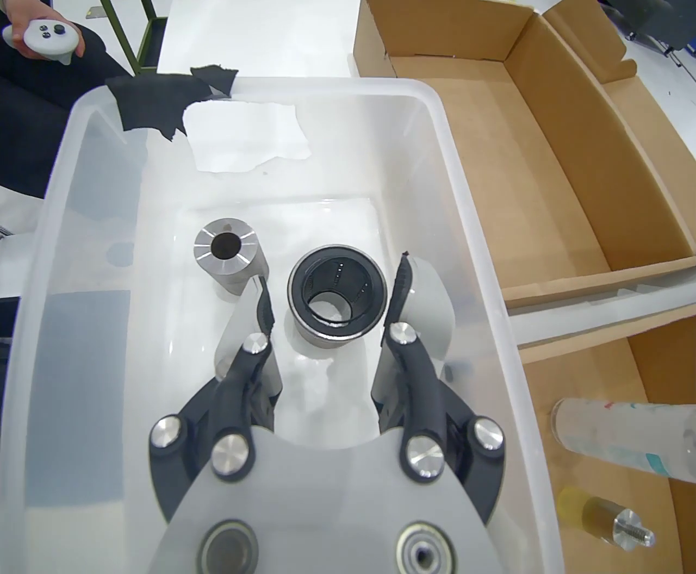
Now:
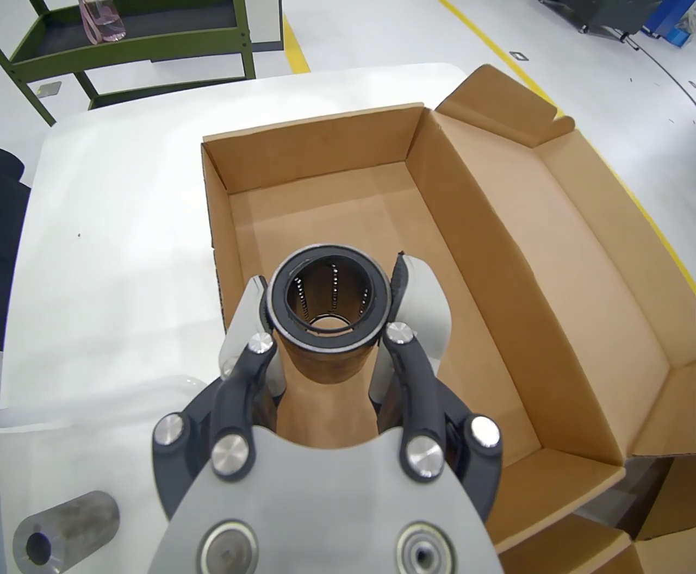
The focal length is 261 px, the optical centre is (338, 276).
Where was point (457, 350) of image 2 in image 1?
[550, 199]
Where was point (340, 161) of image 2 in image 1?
[455, 46]
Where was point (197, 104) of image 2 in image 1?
out of view
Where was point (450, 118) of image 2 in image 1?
[552, 27]
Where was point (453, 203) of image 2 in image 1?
[553, 87]
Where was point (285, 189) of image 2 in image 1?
[405, 61]
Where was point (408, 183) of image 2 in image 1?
[508, 80]
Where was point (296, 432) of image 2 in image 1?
hidden
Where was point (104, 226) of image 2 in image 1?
[245, 63]
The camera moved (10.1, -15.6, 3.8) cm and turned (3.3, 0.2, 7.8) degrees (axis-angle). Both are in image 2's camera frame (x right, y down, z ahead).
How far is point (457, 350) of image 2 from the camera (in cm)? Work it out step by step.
In image 1: (550, 199)
Lens distortion: too large to triangulate
Depth ≈ 21.8 cm
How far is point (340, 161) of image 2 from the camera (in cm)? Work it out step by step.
In image 1: (455, 46)
Lens distortion: too large to triangulate
Depth ≈ 27.2 cm
